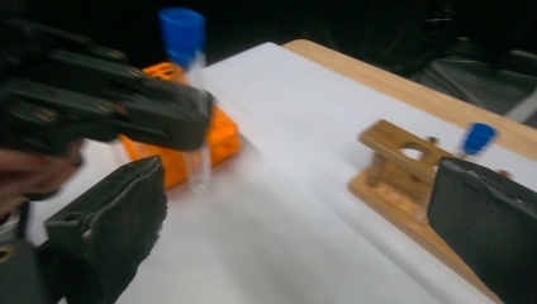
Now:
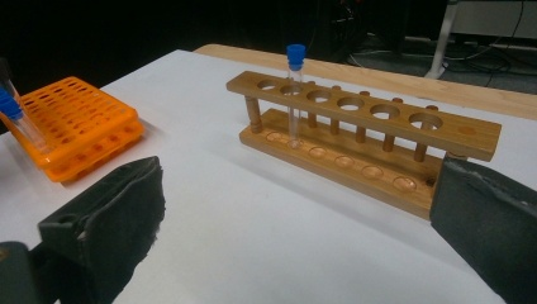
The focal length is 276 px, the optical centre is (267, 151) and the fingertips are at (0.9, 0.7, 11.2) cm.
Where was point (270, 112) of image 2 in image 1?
[390, 164]
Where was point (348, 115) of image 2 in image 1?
out of view
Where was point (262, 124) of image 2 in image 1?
[380, 178]
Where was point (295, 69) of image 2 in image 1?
[471, 153]
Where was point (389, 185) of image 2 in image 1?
out of view
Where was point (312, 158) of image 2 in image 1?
[442, 244]
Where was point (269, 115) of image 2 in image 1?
[388, 168]
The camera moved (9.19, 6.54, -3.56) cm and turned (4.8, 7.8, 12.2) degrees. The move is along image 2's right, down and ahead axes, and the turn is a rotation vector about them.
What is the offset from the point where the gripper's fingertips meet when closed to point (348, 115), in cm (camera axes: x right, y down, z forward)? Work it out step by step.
In image 1: out of view, so can't triangulate
Estimated depth ≈ 22.5 cm
Right of the camera = (x − centre x) × depth / focal length = (348 − 267) × 22.5 / 276 = 6.6 cm
Down from the camera = (y − centre y) × depth / focal length = (115 − 151) × 22.5 / 276 = -2.9 cm
From the fingertips = (right, down, depth) − fingertips = (6.6, -2.9, 22.5) − (0.9, 0.7, 11.2) = (5.7, -3.6, 11.3) cm
If I closed now, would that point be between the fingertips? no
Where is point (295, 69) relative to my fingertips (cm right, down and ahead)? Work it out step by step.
In image 1: (471, 153)
Lens distortion: small
Without the rotation = (471, 153) rotated by (-4.8, -7.8, -12.2) degrees = (416, 139)
Disparity in x = 416 − 295 = 121 px
Pixels from centre = 416 − 267 = 149 px
Depth = (focal length × move right − pixels from centre × move ahead) / disparity = (276 × 9.19 − 149 × (-3.56)) / 121 = (2536.44 − (-530.44)) / 121 = 3066.88 / 121 = 25.3 cm
Right of the camera = (x − centre x) × depth / focal length = (295 − 267) × 25.3 / 276 = 2.6 cm
Down from the camera = (y − centre y) × depth / focal length = (69 − 151) × 25.3 / 276 = -7.5 cm
From the fingertips = (right, down, depth) − fingertips = (2.6, -7.5, 25.3) − (0.9, 0.7, 11.2) = (1.7, -8.2, 14.1) cm
If I closed now, would that point be between the fingertips? no
